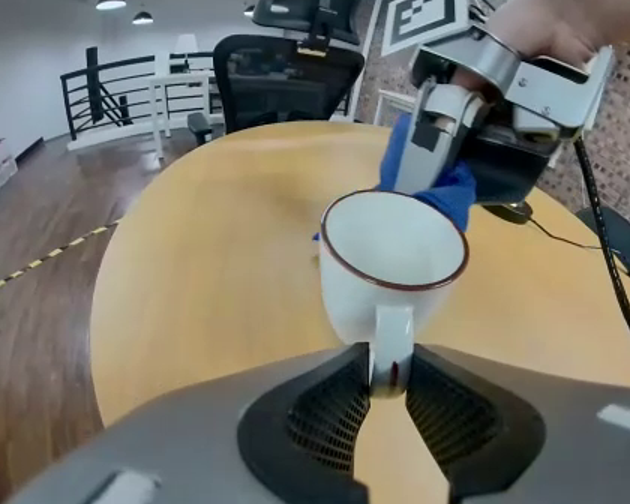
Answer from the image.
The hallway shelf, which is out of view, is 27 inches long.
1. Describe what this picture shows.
A gripper holds a white mug with a dark rim by its handle over a round wooden table, while a second, hand-held gripper holds a blue cloth against it, with an office chair and a railing in the background.
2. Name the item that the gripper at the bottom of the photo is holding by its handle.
A white mug
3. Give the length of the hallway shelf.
27 inches
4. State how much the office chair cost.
Can't tell from the photo
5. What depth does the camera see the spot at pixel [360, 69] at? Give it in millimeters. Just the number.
687
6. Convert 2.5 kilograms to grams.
2500 grams
